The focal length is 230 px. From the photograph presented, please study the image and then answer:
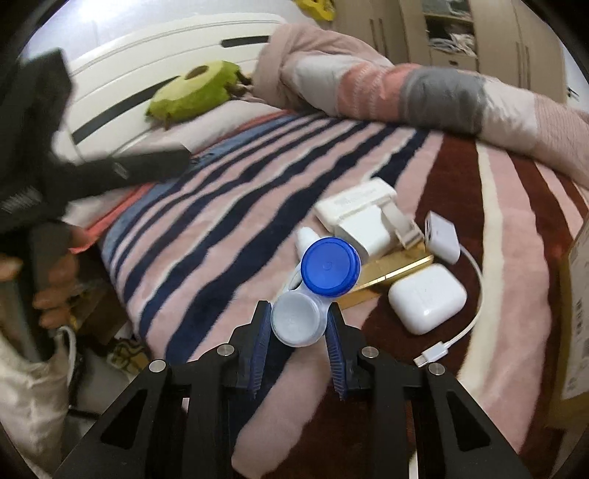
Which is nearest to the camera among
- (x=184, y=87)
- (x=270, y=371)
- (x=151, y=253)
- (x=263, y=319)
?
(x=263, y=319)

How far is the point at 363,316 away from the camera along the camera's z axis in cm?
14.4

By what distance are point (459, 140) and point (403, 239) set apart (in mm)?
379

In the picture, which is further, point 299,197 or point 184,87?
point 184,87

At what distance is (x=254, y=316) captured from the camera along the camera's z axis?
10.1 centimetres

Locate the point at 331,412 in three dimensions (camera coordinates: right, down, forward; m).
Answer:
(0.022, 0.094, 0.106)

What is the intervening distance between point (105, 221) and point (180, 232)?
25.6 cm

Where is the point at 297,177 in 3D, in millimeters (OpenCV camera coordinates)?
(5, -100, 299)

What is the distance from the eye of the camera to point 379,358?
0.072m

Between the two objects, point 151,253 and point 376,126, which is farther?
point 376,126

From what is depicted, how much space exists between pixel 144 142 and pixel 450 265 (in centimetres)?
82.7

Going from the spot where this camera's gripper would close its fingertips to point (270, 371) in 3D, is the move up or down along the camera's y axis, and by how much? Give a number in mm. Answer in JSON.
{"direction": "down", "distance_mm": 43}

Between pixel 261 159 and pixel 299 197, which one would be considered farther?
pixel 261 159

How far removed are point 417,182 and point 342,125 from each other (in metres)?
0.311

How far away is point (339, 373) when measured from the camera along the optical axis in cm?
7.2

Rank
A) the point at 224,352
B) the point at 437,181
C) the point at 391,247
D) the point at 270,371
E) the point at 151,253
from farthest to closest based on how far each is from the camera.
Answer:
the point at 151,253, the point at 437,181, the point at 391,247, the point at 270,371, the point at 224,352

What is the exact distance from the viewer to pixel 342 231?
0.184m

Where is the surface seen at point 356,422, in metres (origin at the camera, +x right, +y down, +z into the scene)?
(0.036, 0.097, 0.098)

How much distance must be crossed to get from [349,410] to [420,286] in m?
0.091

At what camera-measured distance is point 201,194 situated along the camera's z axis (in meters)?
0.329

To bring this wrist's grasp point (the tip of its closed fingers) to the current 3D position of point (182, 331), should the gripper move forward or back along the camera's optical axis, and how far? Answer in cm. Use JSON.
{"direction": "forward", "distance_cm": 4.3}

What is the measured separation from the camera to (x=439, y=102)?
1.042 ft

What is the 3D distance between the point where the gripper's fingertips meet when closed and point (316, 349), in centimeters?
3.1

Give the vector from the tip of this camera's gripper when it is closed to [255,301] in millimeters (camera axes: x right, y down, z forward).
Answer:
(-31, 4, 46)

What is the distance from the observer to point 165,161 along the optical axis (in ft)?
0.292

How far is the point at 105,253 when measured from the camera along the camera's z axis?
12.92 inches

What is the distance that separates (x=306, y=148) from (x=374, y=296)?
31.3cm
